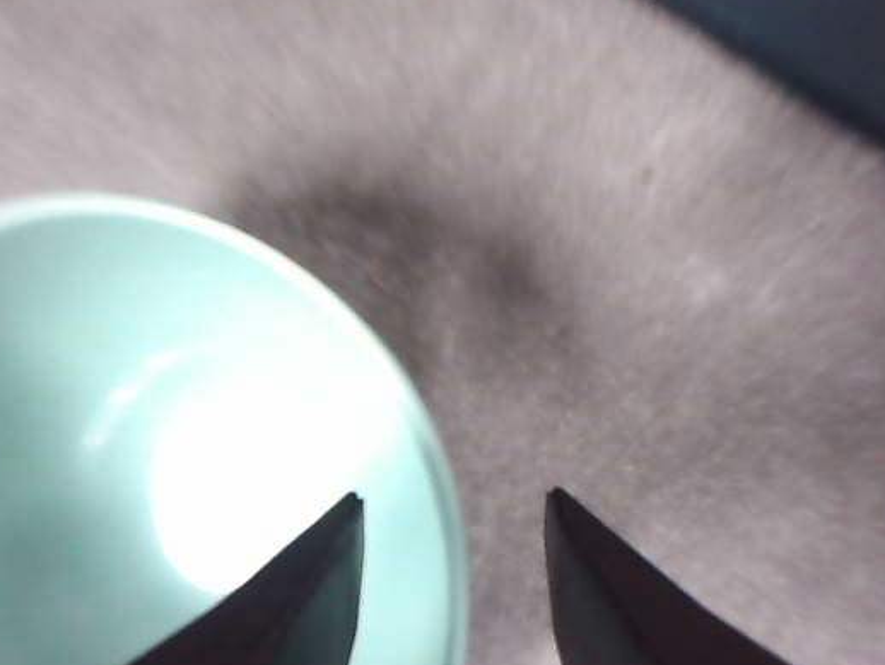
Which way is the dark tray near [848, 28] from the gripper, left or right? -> right
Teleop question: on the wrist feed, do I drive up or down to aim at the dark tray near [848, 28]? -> up
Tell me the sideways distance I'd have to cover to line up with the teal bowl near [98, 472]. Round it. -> 8cm left
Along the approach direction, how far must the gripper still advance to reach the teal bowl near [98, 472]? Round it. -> 4cm
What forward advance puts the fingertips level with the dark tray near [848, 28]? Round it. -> 5cm
